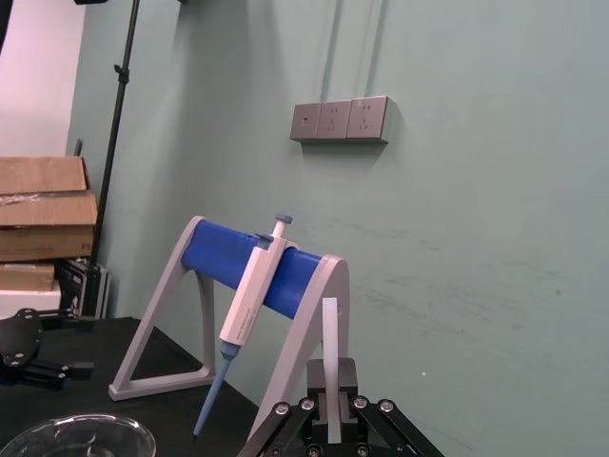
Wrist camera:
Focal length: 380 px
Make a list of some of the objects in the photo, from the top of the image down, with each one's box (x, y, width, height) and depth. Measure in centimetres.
gray wall socket: [290, 96, 107, 47]; 78.2 cm
cardboard box: [0, 157, 97, 105]; 159.8 cm
white and blue pipette: [193, 214, 103, 226]; 39.1 cm
blue and white pipette stand: [108, 216, 241, 220]; 39.5 cm
cardboard box: [0, 264, 55, 27]; 156.0 cm
cardboard box: [0, 282, 61, 37]; 148.6 cm

